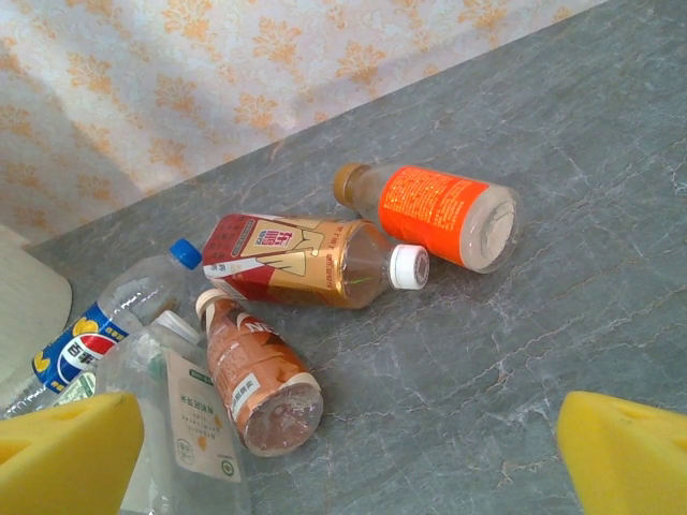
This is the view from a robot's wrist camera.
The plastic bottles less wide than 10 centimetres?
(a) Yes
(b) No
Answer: (a)
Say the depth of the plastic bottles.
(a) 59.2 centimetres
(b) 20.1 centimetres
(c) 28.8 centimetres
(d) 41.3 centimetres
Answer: (c)
